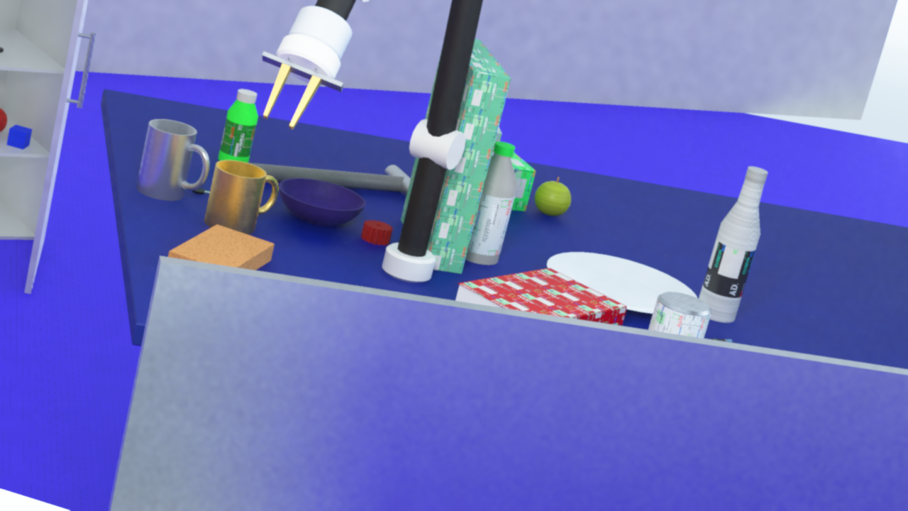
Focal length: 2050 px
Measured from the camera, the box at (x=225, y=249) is 9 ft away.
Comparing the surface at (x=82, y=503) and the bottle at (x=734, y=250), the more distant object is the surface at (x=82, y=503).
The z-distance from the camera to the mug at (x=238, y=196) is 9 ft.
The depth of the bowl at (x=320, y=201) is 10 ft.
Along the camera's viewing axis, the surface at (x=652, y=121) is 24 ft out.
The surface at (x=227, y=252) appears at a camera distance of 9 ft.
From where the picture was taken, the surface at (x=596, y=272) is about 10 ft away.
